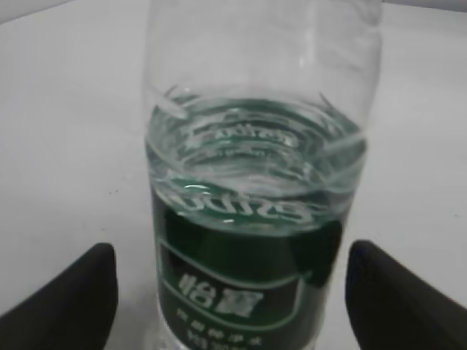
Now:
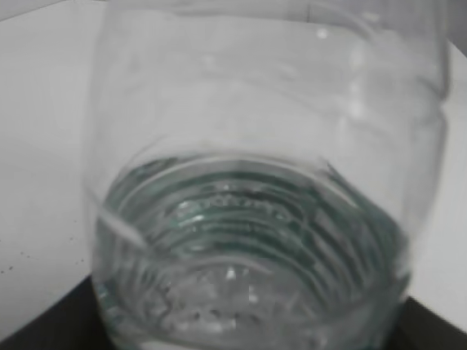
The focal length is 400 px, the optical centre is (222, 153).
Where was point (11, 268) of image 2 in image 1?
[113, 189]
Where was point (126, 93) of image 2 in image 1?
[202, 63]
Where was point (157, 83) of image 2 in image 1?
[230, 55]
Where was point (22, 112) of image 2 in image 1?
[115, 73]
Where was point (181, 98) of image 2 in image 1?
[251, 69]
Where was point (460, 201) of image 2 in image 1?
out of view
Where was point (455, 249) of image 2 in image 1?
out of view
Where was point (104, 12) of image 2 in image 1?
out of view
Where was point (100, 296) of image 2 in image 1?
on the gripper
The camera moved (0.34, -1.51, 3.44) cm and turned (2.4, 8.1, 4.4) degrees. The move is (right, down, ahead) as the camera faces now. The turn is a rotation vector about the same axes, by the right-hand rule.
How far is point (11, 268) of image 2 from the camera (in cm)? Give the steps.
Match in image 1: (113, 189)
Lens distortion: small
Corrected for the turn = (113, 189) rotated by (-2.4, -8.1, -4.4) degrees = (53, 219)
Parallax in y = 219 - 268 = -49 px
Pixels from centre = 219 - 153 = 66 px
Depth = (focal length · move down - pixels from centre · move ahead) / parallax = (400 · (-1.51) - 66 · 3.44) / (-49) = (-604 - 227.04) / (-49) = -831.04 / (-49) = 17.0 cm
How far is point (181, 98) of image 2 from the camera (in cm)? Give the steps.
Match in image 1: (251, 69)
Lens distortion: small
Corrected for the turn = (251, 69) rotated by (-2.4, -8.1, -4.4) degrees = (189, 87)
Parallax in y = 87 - 98 = -11 px
Pixels from centre = 87 - 153 = -66 px
Depth = (focal length · move down - pixels from centre · move ahead) / parallax = (400 · (-1.51) - (-66) · 3.44) / (-11) = (-604 - (-227.04)) / (-11) = -376.96 / (-11) = 34.3 cm
